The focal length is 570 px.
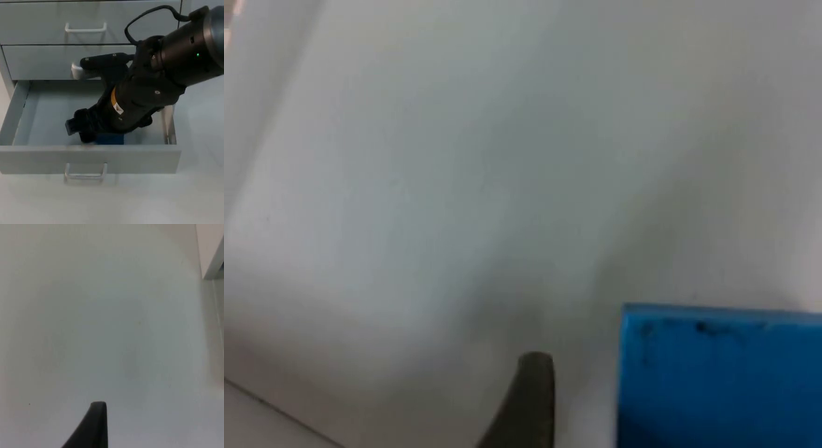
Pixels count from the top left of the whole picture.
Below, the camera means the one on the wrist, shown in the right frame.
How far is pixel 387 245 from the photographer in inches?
6.53

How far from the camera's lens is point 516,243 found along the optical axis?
0.160 meters

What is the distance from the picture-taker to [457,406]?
15.8 cm

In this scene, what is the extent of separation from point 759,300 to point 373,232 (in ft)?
0.356

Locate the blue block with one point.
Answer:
(719, 377)

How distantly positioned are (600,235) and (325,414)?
0.303ft

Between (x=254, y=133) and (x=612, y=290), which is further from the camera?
(x=254, y=133)

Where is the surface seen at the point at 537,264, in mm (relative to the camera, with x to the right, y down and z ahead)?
(4, 7, 159)

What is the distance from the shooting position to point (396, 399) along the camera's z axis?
0.526 feet

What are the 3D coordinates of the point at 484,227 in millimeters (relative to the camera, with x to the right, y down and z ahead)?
(-11, -4, 162)

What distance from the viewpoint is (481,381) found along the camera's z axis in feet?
0.518

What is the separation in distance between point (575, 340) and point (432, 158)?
0.067 m

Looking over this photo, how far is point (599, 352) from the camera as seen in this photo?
155mm

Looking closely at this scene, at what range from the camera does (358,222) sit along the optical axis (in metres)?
0.168

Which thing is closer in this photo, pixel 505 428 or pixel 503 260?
pixel 505 428

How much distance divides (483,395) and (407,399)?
21 millimetres

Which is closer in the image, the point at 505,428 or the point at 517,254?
the point at 505,428

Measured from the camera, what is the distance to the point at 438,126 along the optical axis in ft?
0.548
